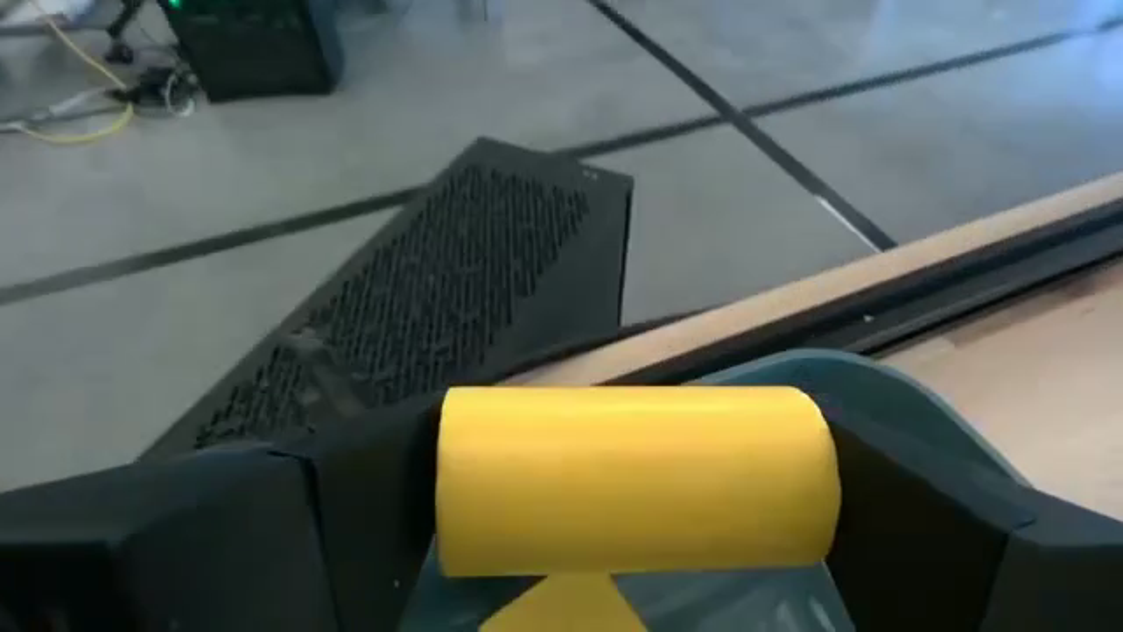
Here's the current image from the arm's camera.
1. Planning a pinch grasp on the yellow block at pixel (609, 480): how wide is it?
Roughly 2.8 centimeters.
2. depth of the yellow block at pixel (609, 480)
Roughly 8.5 centimeters from the viewpoint.
3. What's the physical length of the yellow block at pixel (609, 480)?
Somewhere around 6.2 centimeters.
